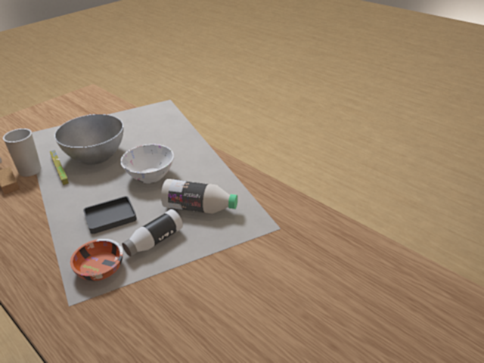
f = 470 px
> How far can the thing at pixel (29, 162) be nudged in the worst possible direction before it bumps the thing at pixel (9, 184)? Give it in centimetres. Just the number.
1.0
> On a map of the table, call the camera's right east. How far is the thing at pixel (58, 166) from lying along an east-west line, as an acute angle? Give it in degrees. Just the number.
61
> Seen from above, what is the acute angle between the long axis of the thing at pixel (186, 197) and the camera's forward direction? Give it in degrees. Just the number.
75
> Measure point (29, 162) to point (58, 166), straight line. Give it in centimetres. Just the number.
6.5
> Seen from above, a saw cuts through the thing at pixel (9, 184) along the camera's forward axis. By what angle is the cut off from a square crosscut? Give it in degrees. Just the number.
57
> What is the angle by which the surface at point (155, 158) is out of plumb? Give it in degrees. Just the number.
36
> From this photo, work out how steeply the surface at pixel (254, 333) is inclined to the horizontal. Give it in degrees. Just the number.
0
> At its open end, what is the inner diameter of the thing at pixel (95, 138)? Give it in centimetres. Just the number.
15.9
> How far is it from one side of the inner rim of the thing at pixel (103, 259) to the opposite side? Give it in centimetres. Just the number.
8.4
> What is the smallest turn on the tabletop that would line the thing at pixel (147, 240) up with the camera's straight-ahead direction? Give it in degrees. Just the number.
46
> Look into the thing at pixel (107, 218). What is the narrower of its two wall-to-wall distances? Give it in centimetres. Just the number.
7.0
